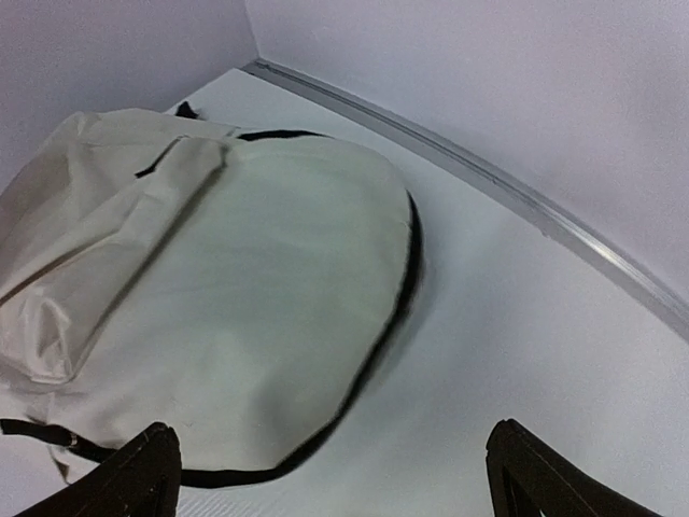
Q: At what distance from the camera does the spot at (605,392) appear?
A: Estimated at 20.3 cm.
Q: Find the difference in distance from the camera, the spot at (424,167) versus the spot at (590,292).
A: Around 8.6 cm deeper.
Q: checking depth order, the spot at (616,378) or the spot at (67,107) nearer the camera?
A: Pretty sure it's the spot at (616,378).
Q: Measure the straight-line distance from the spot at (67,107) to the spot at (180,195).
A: Straight line: 28.8 cm.
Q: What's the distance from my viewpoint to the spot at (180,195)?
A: Roughly 26.5 cm from the viewpoint.
